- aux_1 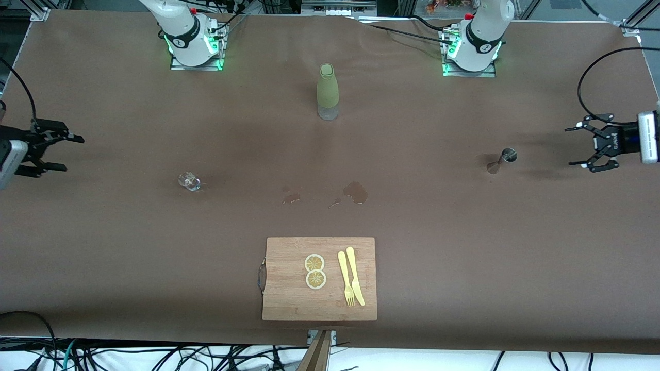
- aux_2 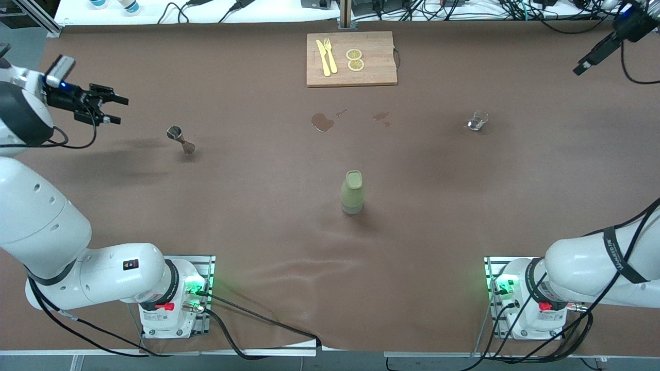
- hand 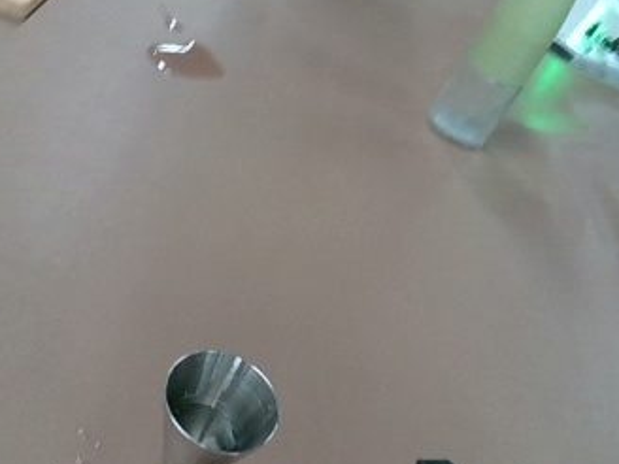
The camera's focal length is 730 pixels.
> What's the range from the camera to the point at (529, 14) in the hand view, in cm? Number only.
71.9
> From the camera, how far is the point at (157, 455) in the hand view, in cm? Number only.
38.4
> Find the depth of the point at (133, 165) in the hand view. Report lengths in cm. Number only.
55.0
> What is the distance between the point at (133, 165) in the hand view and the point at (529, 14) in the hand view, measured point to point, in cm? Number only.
41.9
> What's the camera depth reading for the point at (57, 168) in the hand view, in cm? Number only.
51.1
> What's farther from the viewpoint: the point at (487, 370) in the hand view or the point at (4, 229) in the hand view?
point at (487, 370) in the hand view
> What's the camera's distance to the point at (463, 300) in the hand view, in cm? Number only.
60.2
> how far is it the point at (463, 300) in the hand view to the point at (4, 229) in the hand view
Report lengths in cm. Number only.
35.5
